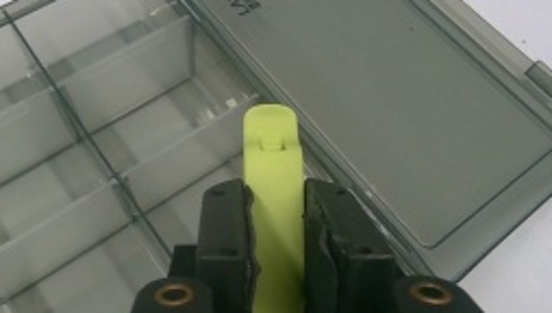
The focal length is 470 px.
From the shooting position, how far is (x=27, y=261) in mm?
164

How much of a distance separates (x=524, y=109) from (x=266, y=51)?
13.0cm

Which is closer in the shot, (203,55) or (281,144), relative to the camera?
(281,144)

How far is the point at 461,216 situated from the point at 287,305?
146 millimetres

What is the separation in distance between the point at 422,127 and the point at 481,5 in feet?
0.327

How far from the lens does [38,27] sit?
20.3cm

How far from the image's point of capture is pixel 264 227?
0.087 metres

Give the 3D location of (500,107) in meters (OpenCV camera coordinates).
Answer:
(0.109, -0.023, 0.243)

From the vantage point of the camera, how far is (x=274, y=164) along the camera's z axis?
90 millimetres

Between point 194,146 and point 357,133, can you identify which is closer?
point 194,146

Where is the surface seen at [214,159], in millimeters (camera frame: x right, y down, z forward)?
(-27, 2, 205)

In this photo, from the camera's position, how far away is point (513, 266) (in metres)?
0.214

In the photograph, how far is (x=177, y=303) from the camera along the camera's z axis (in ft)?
0.206

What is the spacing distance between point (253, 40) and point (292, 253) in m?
0.166

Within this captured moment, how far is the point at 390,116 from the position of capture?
23.3 centimetres

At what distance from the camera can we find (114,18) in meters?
0.228

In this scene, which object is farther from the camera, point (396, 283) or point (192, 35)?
point (192, 35)

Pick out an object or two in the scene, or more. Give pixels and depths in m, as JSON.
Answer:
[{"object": "lid", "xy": [379, 81], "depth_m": 0.243}]
